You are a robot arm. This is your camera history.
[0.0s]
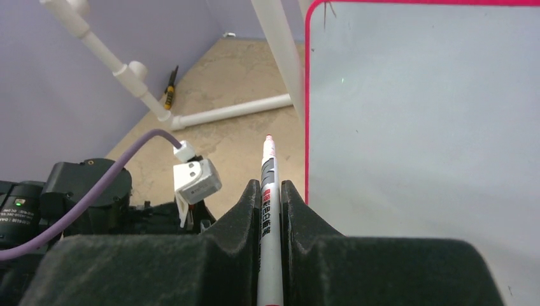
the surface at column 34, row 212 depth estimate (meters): 0.264
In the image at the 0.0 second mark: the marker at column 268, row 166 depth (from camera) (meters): 0.156
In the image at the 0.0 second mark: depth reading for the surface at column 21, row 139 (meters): 0.591
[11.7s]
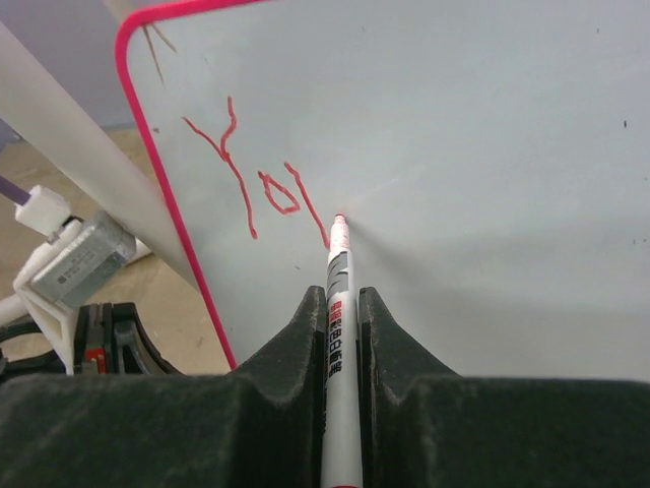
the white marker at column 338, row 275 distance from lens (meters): 0.150
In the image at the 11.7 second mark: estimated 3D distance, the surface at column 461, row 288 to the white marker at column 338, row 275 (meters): 0.070
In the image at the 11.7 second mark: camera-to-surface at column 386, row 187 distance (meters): 0.183
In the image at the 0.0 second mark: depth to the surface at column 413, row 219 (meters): 0.287
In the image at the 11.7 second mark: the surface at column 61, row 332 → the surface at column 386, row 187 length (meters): 0.172
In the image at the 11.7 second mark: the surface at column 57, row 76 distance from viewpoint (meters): 0.671
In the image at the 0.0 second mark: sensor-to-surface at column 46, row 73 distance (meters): 0.594
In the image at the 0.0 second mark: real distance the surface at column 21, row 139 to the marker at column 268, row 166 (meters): 0.698
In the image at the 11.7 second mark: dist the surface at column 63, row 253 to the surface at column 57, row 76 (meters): 0.599
